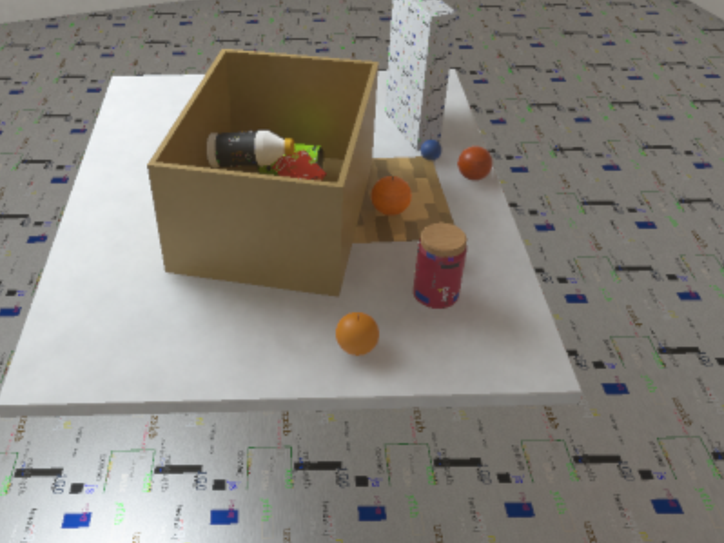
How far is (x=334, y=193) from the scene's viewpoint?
1083mm

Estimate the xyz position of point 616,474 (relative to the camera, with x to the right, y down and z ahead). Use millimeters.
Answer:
(679, 544, 2110)

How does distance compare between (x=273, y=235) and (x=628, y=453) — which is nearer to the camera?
(x=273, y=235)

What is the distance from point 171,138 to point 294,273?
0.292 metres

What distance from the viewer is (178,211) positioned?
1150mm

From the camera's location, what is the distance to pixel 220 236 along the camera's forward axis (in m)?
1.173

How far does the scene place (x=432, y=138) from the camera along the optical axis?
154.8 centimetres

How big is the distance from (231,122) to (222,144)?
0.194 m

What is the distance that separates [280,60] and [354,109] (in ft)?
0.558

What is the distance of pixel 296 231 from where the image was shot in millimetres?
1142

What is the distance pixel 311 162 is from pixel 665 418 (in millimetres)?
1443

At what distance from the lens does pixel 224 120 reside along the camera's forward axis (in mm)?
1437

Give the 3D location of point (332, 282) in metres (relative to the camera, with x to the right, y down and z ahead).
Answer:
(-0.047, 0.017, 1.202)

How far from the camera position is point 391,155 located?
154.0cm

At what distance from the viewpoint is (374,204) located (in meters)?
1.365

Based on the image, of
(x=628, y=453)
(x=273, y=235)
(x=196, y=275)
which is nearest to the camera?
(x=273, y=235)
